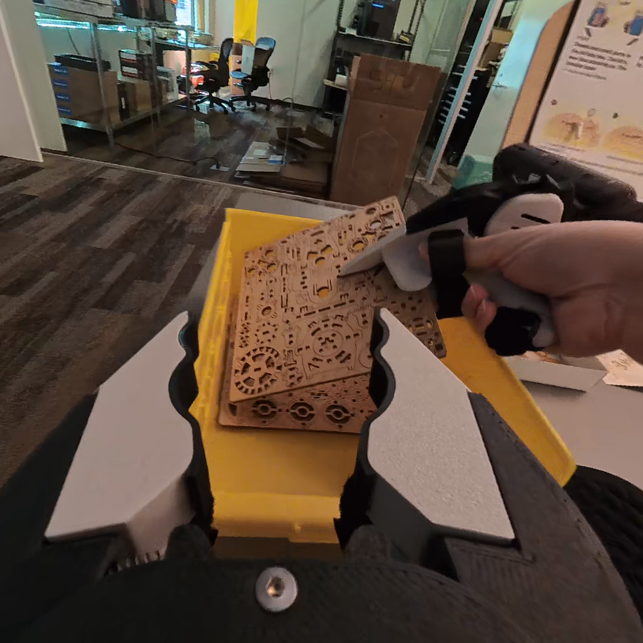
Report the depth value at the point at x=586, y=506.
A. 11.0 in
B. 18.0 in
A

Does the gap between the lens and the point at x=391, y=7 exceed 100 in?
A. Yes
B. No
A

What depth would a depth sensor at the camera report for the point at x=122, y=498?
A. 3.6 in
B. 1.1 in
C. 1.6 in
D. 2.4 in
D

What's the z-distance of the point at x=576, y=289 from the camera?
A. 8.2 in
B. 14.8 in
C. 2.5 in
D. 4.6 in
A

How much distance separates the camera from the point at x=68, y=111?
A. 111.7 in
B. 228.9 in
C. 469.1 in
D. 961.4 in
A

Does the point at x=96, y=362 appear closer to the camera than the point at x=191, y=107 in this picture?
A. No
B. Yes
B

